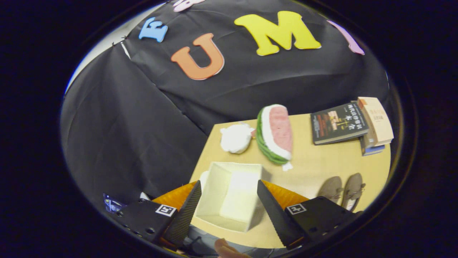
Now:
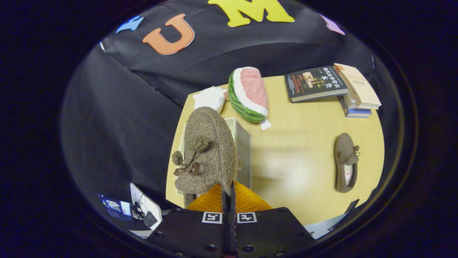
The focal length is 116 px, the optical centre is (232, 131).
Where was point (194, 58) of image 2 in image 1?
[224, 88]
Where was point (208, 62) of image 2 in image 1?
[237, 94]
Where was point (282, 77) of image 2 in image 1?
[308, 116]
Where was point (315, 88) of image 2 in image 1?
[339, 131]
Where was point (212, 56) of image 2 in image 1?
[241, 89]
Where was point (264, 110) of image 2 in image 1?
[289, 154]
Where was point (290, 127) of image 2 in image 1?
[310, 169]
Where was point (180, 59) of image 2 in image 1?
[210, 88]
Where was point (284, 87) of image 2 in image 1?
[309, 128]
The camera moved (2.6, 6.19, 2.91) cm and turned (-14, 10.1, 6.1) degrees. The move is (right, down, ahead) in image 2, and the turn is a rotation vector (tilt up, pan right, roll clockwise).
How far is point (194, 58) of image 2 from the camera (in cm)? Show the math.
Match in image 1: (224, 88)
Lens distortion: too large to triangulate
Depth by eye ≈ 52.6 cm
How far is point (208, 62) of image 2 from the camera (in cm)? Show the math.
Match in image 1: (237, 94)
Lens distortion: too large to triangulate
Depth by eye ≈ 56.3 cm
